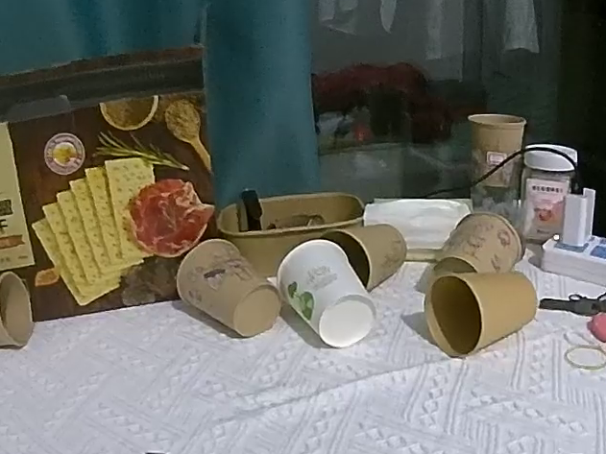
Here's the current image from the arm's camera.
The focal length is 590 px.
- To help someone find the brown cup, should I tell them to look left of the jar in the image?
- Yes.
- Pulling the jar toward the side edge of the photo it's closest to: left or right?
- Right.
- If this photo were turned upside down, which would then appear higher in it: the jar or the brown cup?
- The brown cup.
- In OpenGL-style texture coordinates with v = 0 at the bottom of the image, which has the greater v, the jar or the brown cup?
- The jar.
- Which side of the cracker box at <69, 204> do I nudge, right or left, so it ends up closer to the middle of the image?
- Left.
